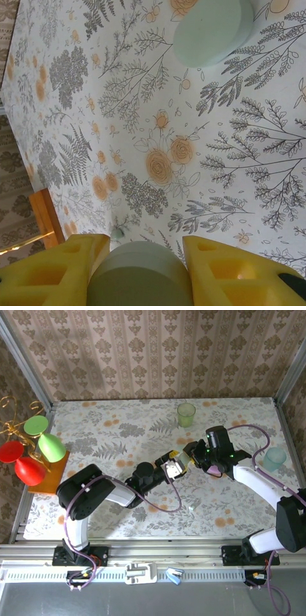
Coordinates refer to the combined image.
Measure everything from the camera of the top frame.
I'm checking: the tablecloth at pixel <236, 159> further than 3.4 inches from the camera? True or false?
true
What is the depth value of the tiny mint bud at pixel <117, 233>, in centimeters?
38.4 centimeters
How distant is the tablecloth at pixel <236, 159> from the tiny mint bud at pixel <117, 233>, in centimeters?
24.4 centimeters
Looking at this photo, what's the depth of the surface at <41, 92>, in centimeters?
47.1 centimeters
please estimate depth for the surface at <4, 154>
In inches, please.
28.4 inches
